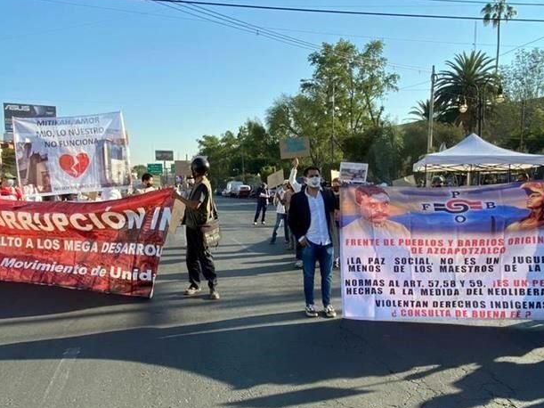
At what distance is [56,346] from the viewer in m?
4.82

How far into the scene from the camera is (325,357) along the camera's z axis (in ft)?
14.5

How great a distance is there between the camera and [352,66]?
5114 centimetres

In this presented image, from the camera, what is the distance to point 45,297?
6.79m

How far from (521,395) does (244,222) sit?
16840 millimetres

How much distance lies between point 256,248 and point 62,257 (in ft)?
17.9

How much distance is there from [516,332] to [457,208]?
1555 millimetres

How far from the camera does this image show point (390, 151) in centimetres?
4187

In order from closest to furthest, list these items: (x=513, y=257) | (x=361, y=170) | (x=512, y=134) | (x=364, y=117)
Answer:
(x=513, y=257), (x=361, y=170), (x=512, y=134), (x=364, y=117)

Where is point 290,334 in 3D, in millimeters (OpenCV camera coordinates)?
(212, 1456, 5081)

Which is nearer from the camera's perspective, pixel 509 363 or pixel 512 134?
pixel 509 363

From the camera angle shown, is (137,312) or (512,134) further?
(512,134)

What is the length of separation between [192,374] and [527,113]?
1841 inches

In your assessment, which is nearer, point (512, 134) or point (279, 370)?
point (279, 370)

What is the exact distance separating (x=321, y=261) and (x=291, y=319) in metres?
0.81

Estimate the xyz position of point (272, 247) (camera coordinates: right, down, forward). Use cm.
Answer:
(1, 114, 1210)

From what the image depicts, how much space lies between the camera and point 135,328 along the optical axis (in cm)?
535

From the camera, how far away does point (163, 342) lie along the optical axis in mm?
4849

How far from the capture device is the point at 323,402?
3.53 metres

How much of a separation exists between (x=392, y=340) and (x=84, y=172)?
6.24 m

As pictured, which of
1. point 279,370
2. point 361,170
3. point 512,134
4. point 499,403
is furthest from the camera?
point 512,134

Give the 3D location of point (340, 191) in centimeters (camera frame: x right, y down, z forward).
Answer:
(82, -15, 545)

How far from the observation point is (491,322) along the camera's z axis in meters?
5.44
